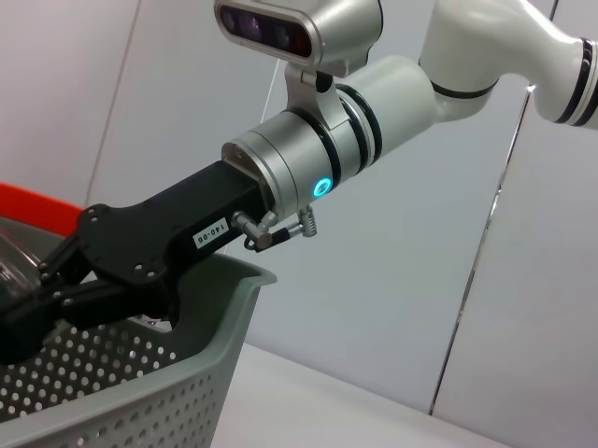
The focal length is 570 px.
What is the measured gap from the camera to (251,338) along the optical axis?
91.4 cm

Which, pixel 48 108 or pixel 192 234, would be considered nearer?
pixel 192 234

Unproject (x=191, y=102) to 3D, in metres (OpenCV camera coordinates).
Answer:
(-0.142, -0.175, 0.794)

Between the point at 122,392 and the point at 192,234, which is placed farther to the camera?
the point at 192,234

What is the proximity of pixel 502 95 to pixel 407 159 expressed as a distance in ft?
0.50

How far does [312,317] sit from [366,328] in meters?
0.09

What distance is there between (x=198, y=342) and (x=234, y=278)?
0.163 ft

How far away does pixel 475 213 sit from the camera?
803 mm

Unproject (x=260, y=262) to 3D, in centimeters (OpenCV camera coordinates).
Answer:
(-5.3, 5.6, 91.7)

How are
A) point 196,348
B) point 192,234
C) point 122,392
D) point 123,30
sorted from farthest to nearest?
point 123,30 > point 196,348 > point 192,234 > point 122,392

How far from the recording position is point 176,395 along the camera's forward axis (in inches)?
10.06

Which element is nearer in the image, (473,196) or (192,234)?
(192,234)

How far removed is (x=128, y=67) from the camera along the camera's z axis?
24.73 inches

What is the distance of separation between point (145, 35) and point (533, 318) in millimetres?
612

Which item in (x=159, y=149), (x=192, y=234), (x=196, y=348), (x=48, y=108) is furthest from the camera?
(x=159, y=149)

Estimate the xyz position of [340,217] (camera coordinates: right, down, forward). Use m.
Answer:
(0.073, -0.016, 0.875)

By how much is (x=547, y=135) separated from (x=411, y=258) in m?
0.25

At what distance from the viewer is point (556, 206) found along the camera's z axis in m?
0.77

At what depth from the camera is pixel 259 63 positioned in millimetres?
912

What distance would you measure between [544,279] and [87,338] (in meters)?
0.61

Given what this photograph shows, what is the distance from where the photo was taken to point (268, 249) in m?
0.91

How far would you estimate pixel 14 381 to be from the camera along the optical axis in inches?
16.18

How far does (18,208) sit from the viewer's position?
16.42 inches
